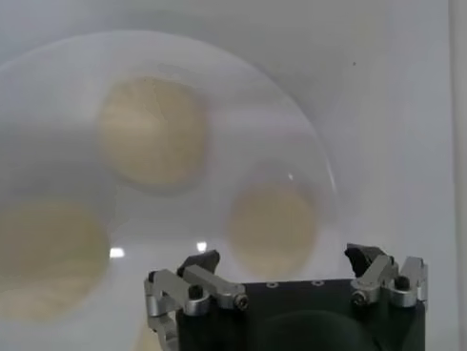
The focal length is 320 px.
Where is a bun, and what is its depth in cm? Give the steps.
Pixel: (270, 228)
Endpoints: (273, 184), (273, 275)
Span in pixels = 275 - 184 = 91 px
Real span ≈ 8.4 cm
Depth = focal length · real span / span in pixels = 320 · 8.4 / 91 = 29.5 cm
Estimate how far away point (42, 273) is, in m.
0.223
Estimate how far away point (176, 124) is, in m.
0.261
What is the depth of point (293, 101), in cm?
29.3
